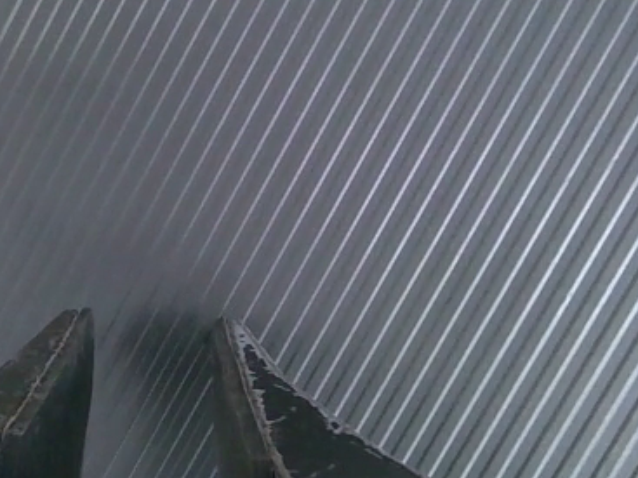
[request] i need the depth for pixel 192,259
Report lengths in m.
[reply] 0.169
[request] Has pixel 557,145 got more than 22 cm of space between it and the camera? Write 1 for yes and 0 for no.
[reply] 0
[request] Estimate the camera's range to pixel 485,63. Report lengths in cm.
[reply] 16.2
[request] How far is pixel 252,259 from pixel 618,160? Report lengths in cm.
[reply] 7.6
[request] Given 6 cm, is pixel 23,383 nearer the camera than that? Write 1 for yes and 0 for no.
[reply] 0
